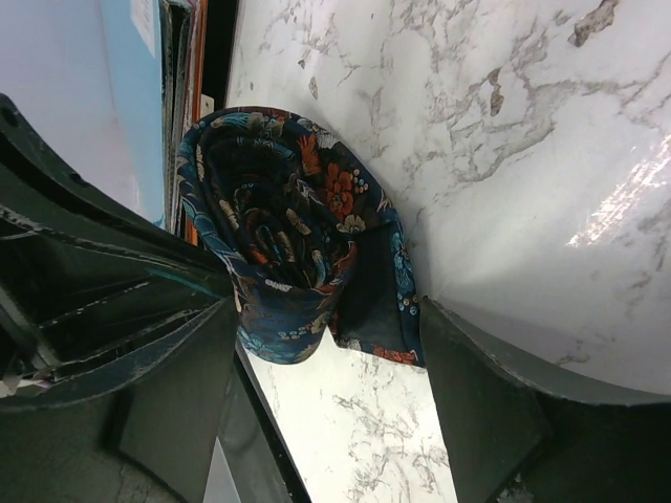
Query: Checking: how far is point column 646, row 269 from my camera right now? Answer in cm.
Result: 9.3cm.
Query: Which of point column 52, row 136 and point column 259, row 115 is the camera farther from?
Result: Point column 52, row 136.
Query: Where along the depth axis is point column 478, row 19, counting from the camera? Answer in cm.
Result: 11.9cm.
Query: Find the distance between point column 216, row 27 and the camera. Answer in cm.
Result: 25.7cm.
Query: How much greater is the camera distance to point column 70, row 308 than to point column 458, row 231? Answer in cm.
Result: 3.2cm.
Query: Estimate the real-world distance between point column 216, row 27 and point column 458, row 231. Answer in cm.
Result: 21.4cm.
